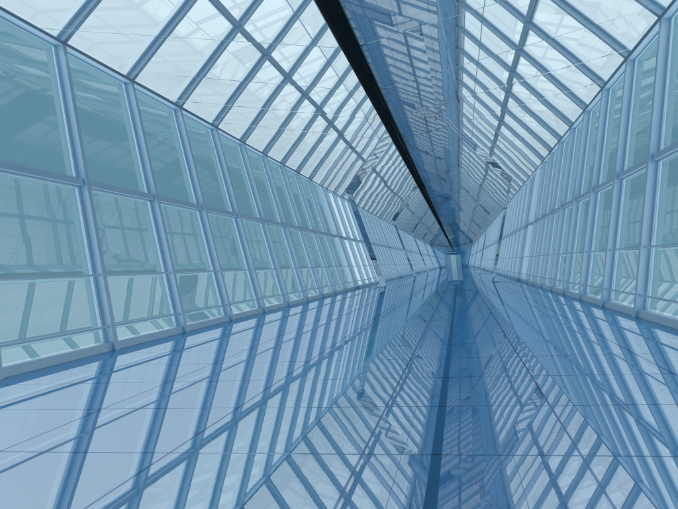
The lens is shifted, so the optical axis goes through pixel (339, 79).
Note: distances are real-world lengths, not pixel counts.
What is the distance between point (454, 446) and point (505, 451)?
0.82ft

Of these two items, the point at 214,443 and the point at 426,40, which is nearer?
the point at 214,443

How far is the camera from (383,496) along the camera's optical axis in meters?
2.20

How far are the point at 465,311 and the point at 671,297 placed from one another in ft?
50.6

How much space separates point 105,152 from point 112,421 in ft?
135

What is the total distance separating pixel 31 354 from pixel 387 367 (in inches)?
1689

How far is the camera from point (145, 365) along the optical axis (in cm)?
585

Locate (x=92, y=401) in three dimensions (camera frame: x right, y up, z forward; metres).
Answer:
(-1.85, -2.42, 4.22)

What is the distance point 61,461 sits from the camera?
2.84 meters

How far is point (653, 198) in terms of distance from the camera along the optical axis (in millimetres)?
8350

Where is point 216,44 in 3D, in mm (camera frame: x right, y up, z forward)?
(-1705, 496, 7824)

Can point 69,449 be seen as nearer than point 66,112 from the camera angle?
Yes

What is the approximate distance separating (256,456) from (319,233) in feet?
63.3

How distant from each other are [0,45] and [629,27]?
52698 millimetres

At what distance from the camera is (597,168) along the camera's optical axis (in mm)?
12358

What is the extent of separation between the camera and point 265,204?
1289 inches

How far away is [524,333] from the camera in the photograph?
679 centimetres

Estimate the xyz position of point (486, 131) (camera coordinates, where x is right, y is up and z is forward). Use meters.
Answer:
(3.74, -1.31, 14.18)

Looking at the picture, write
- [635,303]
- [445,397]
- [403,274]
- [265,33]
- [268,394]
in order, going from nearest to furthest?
[445,397] < [268,394] < [265,33] < [635,303] < [403,274]

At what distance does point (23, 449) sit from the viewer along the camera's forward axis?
121 inches

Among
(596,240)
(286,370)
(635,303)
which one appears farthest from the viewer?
(596,240)

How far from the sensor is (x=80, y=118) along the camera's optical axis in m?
44.1

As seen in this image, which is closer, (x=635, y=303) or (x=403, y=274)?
(x=635, y=303)
